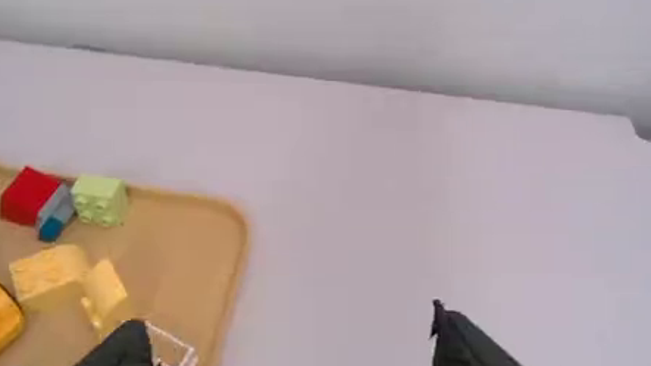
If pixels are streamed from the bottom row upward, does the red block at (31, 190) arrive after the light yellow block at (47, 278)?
Yes

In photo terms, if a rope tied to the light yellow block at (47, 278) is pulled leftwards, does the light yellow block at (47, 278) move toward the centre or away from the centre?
Away from the centre

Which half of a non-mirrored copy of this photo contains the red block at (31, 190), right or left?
Left

